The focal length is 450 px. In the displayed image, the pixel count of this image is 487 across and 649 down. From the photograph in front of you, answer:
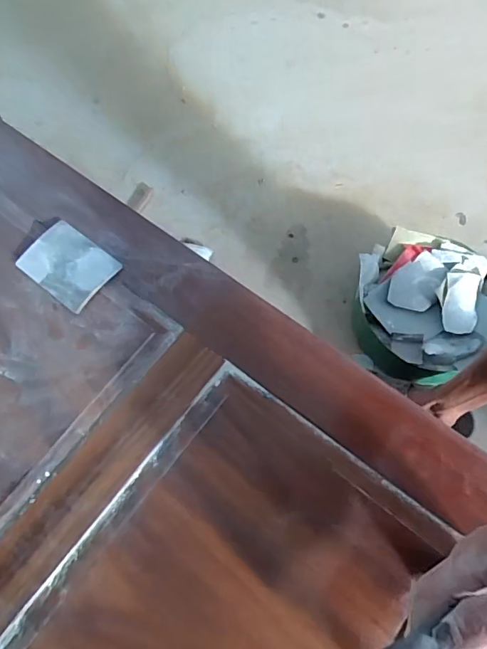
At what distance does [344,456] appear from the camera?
44.0 centimetres

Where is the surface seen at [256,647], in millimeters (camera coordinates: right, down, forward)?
(11, 274, 384)

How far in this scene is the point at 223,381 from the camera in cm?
46.8

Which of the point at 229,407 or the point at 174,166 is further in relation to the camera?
the point at 174,166

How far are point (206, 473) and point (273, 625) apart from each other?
5.43 inches

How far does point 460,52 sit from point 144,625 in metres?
1.37

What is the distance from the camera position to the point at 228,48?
3.813 feet

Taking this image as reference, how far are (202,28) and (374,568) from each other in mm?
1289

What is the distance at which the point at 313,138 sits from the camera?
3.549 feet

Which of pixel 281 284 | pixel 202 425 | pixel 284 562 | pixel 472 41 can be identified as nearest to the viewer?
pixel 284 562

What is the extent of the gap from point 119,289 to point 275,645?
37.2cm

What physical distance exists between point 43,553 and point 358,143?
102.1 centimetres

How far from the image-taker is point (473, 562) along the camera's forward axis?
0.886ft

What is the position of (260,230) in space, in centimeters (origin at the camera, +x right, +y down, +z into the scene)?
(3.7, -20.7, 99.4)

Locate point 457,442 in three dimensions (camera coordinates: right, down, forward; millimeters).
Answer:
(206, 113, 436)

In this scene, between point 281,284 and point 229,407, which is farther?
point 281,284

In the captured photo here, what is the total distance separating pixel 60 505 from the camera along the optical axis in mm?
426

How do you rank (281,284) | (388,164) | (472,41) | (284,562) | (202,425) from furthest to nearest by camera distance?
1. (472,41)
2. (388,164)
3. (281,284)
4. (202,425)
5. (284,562)

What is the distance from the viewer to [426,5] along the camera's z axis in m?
1.19

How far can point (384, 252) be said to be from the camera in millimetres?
860

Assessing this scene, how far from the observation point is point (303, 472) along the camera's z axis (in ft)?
1.44

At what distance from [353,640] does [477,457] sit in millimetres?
196

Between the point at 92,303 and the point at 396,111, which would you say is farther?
the point at 396,111
